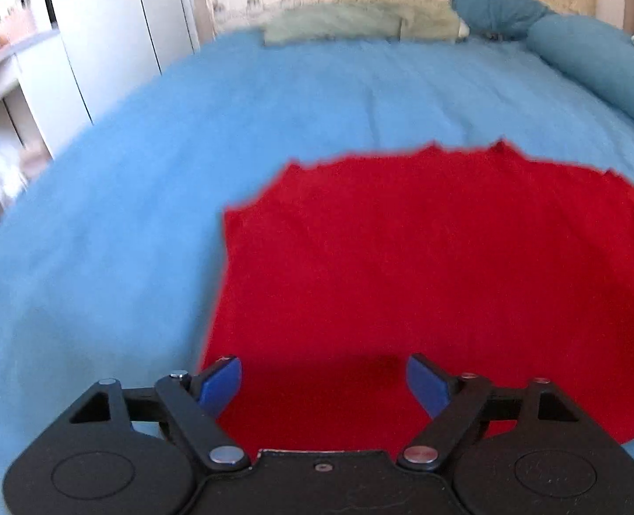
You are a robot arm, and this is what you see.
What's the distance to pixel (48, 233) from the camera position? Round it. Maybe 30 centimetres.
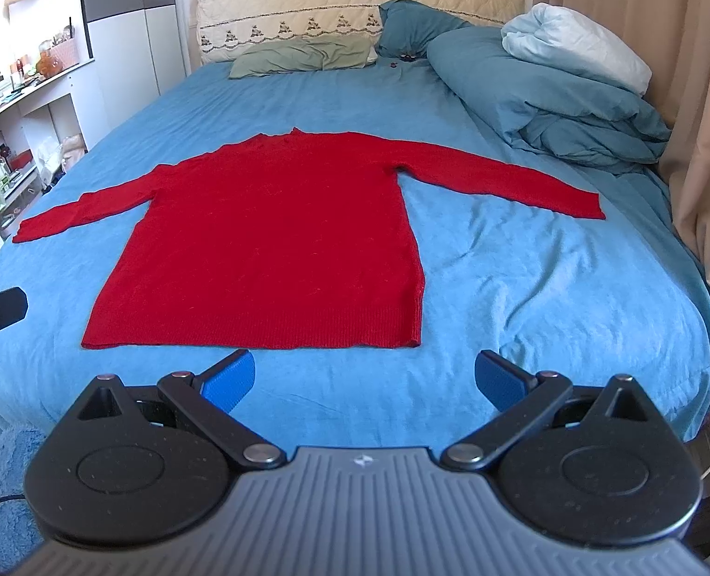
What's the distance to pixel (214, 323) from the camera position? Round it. Maybe 36 centimetres.
